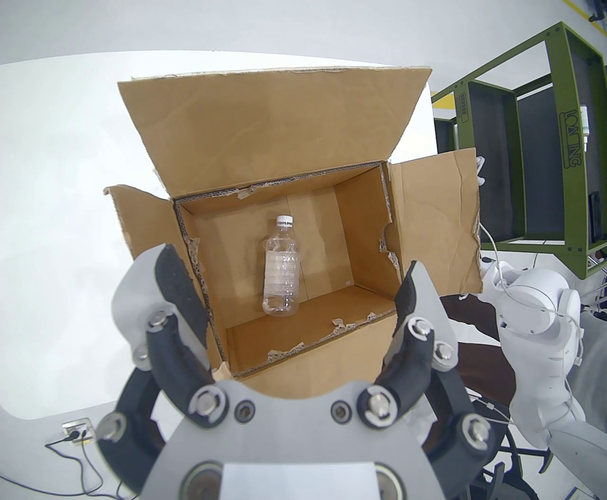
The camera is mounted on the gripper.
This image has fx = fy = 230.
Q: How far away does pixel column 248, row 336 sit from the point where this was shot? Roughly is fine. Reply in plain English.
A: Pixel column 248, row 336 appears at a camera distance of 38 centimeters.
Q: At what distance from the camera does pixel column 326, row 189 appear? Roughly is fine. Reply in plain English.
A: Pixel column 326, row 189 appears at a camera distance of 48 centimeters.
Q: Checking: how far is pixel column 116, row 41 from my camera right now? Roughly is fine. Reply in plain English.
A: The camera sees pixel column 116, row 41 at a depth of 82 centimeters.
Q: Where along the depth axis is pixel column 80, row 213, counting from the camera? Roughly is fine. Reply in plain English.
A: The camera's distance to pixel column 80, row 213 comes out to 35 centimeters.
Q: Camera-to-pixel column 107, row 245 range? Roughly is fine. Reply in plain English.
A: Pixel column 107, row 245 sits 36 centimeters from the camera.
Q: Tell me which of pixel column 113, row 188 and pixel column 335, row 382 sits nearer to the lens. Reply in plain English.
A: Of the two, pixel column 113, row 188 and pixel column 335, row 382, the one nearest the camera is pixel column 113, row 188.
